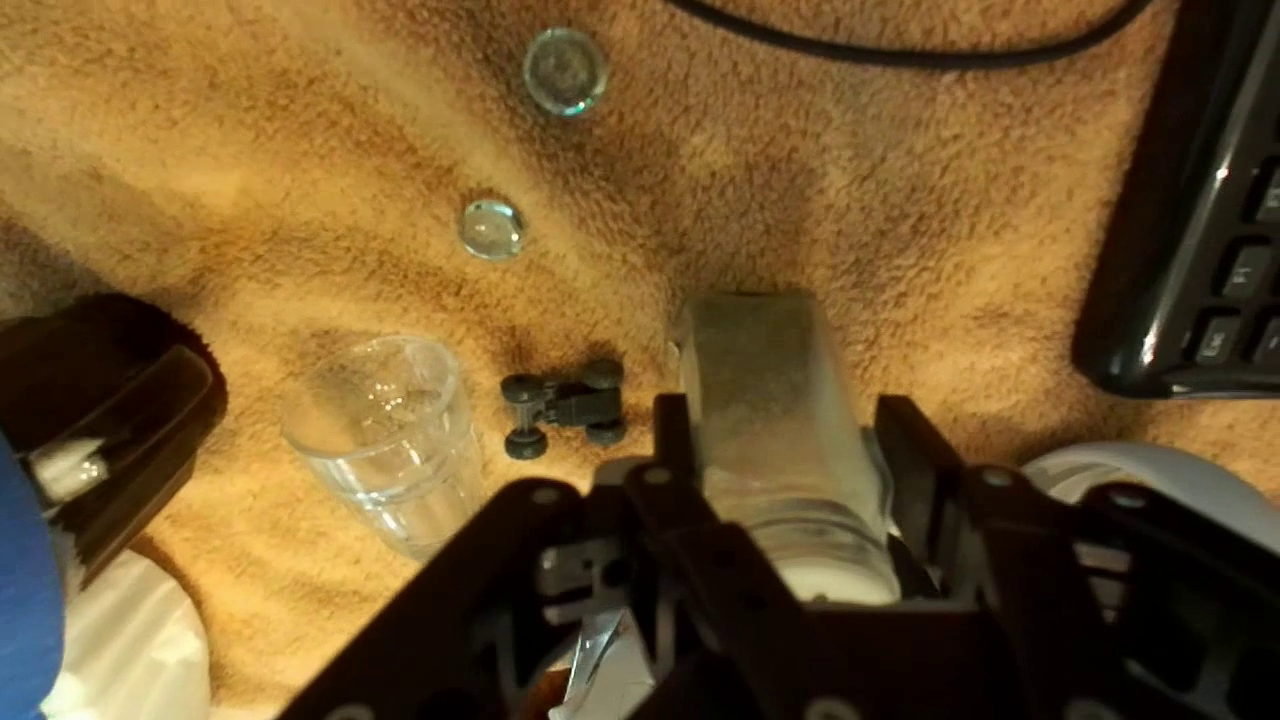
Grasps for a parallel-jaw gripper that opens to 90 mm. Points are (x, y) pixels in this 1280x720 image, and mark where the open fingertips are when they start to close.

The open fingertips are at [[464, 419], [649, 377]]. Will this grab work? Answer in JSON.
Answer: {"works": false, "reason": "slips"}

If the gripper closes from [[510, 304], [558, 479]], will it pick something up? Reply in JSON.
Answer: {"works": true}

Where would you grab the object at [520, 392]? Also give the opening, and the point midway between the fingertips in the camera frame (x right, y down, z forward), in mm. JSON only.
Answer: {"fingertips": [[553, 310], [554, 477]], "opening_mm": 64, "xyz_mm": [-29, 12, 234]}

